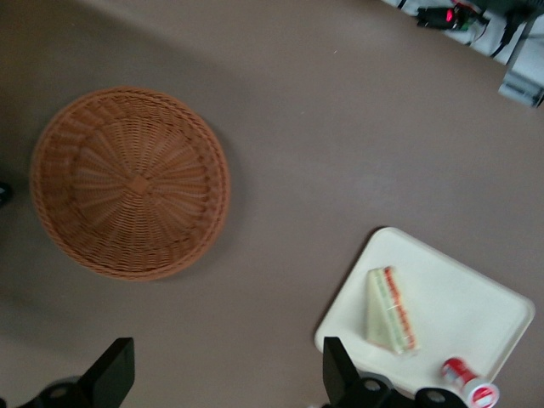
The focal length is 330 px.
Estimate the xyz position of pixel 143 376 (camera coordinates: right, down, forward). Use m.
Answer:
(-0.238, 0.306, 0.594)

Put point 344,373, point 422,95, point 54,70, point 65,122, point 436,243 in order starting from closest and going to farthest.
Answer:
point 344,373 < point 65,122 < point 54,70 < point 422,95 < point 436,243

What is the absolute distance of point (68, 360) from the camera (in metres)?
0.578

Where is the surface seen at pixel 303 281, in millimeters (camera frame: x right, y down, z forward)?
(53, 133, 596)

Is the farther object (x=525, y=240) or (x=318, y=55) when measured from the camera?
(x=525, y=240)

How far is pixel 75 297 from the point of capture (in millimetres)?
563

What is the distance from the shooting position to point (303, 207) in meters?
0.576

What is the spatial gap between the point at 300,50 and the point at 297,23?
4.2 cm

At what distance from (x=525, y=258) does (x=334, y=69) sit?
511 millimetres

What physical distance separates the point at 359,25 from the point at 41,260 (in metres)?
0.660

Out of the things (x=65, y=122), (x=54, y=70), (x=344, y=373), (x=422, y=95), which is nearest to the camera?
(x=344, y=373)

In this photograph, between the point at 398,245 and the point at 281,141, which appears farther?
the point at 398,245

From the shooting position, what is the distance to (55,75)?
511mm

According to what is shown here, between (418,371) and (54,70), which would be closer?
(54,70)

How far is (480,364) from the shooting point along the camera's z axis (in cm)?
65.4

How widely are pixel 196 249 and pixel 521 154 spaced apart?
0.601 metres

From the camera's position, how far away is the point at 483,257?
2.038 ft

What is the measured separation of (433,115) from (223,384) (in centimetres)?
61.8

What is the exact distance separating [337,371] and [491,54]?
65.6 cm

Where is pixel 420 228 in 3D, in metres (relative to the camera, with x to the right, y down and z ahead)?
(0.267, 0.037, 0.601)

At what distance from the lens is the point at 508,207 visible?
61.1 centimetres

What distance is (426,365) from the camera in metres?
0.643

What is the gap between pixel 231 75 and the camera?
0.533 meters
